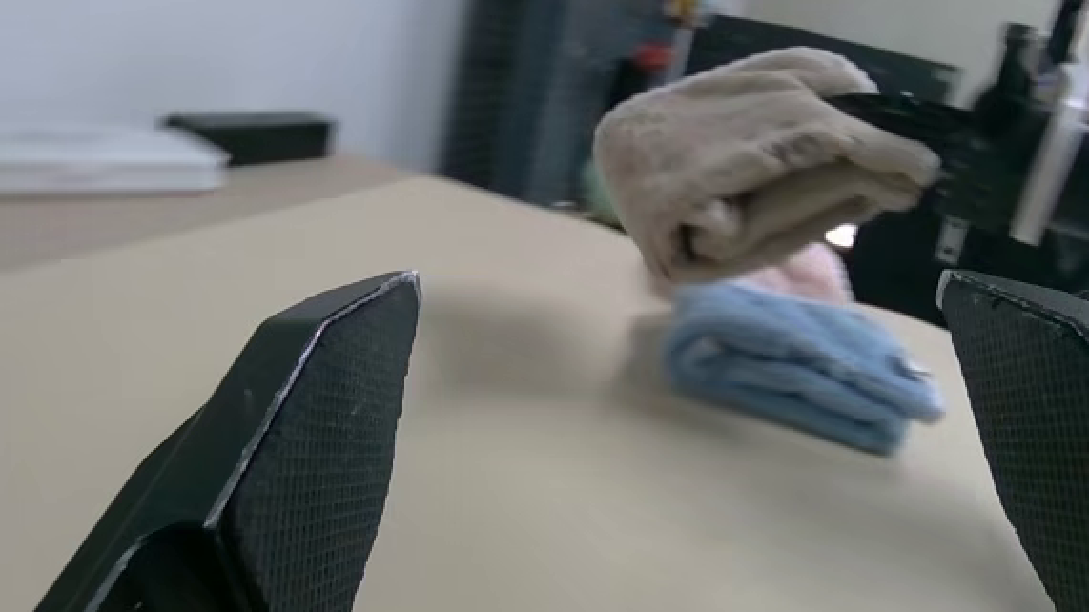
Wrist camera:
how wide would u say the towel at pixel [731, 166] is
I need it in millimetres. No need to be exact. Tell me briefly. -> Best guess: 125 mm.
